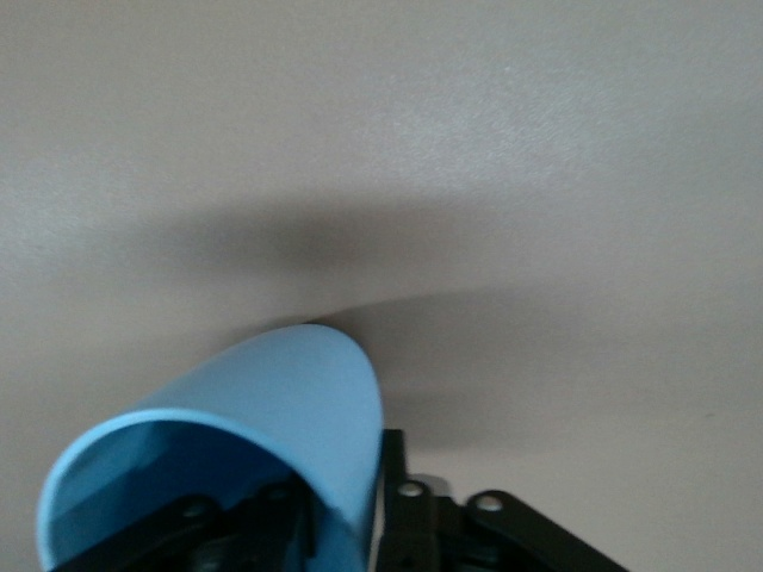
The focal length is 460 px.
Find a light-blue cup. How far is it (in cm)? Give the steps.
Pixel: (287, 402)
Endpoints: (69, 446), (379, 449)
Span in the image = √((379 - 69)² + (449 - 446)²) = 310 px
Actual span ≈ 7.8 cm
Distance from the camera = focal length × actual span / span in the image = 460 × 7.8 / 310 = 11.6 cm
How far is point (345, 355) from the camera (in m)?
0.16
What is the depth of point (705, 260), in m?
0.18
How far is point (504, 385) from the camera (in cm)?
19.7
